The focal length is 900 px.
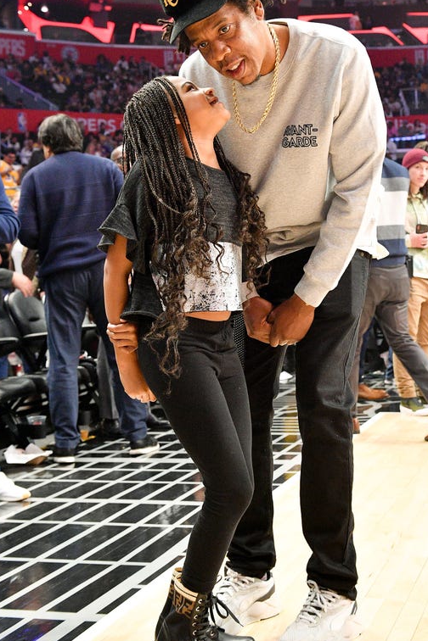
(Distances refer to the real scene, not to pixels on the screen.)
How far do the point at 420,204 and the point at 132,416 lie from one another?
2.44m

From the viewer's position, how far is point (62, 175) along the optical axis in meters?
4.82

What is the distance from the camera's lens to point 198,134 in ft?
6.80

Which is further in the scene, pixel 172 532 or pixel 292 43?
pixel 172 532

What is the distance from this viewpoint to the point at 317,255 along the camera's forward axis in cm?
216

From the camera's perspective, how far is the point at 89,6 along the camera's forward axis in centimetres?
2908

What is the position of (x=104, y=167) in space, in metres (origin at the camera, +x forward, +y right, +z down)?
(4.85, -0.59, -0.82)

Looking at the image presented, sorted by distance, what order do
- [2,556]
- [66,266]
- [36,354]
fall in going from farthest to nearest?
[36,354] > [66,266] > [2,556]

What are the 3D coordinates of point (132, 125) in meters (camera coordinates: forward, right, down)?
(2.05, -0.19, -0.45)

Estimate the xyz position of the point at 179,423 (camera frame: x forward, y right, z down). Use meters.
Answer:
(2.00, -0.08, 0.23)

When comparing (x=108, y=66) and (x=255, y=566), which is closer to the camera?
(x=255, y=566)

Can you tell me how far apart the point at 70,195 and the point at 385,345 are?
3.70 metres

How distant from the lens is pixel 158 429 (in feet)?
18.1

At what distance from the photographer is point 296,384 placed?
231cm

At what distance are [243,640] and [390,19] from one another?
2998 cm

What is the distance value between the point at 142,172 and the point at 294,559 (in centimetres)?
149

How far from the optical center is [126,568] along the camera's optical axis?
302 centimetres

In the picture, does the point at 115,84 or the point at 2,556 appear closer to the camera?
the point at 2,556

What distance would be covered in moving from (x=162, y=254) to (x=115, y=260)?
114mm

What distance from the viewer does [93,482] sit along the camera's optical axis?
14.2 ft

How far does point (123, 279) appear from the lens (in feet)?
6.74

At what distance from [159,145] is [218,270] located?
0.31 metres

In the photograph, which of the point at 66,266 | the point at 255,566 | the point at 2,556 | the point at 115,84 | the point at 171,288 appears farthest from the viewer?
the point at 115,84
